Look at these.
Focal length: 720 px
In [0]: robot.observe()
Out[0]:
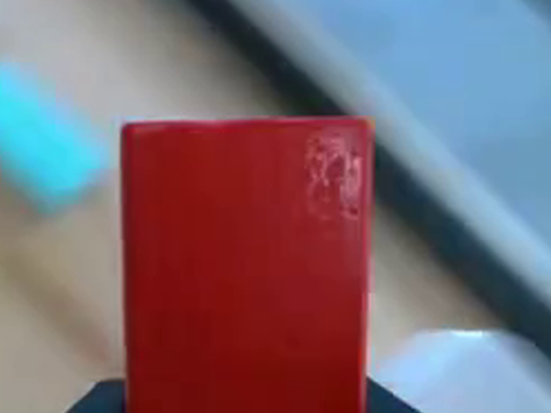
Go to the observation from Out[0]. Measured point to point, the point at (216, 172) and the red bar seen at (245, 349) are 0.022 m apart.
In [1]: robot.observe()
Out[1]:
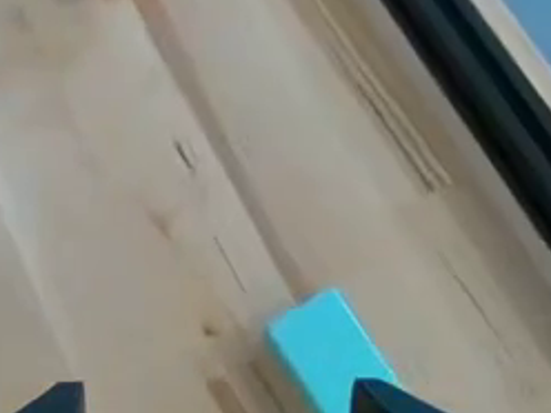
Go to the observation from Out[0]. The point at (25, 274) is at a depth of 0.275 m.
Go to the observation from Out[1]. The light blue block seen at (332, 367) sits 0.259 m from the camera.
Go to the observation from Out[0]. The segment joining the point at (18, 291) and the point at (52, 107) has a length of 0.084 m.
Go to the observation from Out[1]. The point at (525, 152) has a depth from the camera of 0.307 m.
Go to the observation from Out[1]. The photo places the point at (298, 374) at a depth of 0.256 m.
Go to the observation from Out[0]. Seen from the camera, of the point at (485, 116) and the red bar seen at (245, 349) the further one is the point at (485, 116).
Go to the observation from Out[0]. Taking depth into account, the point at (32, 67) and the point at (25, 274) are 0.094 m apart.
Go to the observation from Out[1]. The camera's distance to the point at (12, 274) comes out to 0.274 m.
